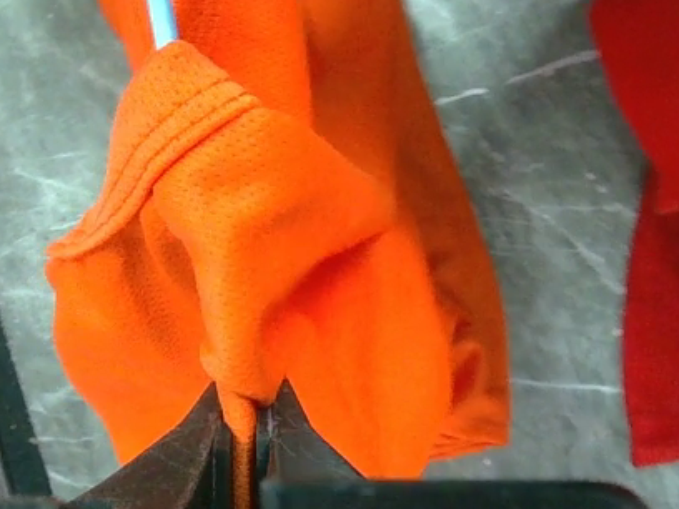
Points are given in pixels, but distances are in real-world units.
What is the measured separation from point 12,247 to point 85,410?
4.23 inches

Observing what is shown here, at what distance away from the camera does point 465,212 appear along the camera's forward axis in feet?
1.258

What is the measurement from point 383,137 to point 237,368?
0.857ft

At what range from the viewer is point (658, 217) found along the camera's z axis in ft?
1.316

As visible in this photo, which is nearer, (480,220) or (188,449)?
(188,449)

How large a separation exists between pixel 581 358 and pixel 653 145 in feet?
0.681

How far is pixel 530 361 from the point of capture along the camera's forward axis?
39.2cm

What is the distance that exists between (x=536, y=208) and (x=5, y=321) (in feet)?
1.062

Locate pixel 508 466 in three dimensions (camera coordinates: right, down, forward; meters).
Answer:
(0.099, 0.125, 0.385)

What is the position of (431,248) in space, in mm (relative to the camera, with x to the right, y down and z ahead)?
(50, -3, 367)

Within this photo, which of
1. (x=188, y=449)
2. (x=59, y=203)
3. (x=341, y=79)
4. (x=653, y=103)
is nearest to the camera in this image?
(x=188, y=449)

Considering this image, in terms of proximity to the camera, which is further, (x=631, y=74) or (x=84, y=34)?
(x=84, y=34)

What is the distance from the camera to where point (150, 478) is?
0.078m

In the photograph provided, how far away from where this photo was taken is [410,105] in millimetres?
387

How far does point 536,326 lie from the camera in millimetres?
394

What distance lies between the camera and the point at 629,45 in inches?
8.56

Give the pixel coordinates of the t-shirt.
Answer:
[270,210]

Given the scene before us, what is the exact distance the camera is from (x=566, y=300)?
0.397 meters
